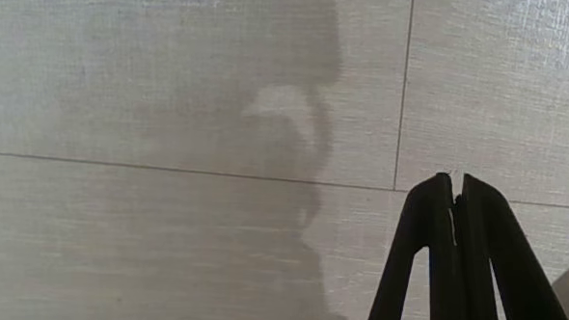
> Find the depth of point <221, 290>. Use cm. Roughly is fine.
49 cm or so.
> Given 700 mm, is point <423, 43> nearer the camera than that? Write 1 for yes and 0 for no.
1
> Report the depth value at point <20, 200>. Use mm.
Estimated at 500 mm.
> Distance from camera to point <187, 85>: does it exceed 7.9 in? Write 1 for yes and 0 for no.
1
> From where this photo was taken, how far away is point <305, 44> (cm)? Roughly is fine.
Roughly 42 cm from the viewpoint.
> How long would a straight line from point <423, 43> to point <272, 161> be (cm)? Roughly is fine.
The distance is about 13 cm.
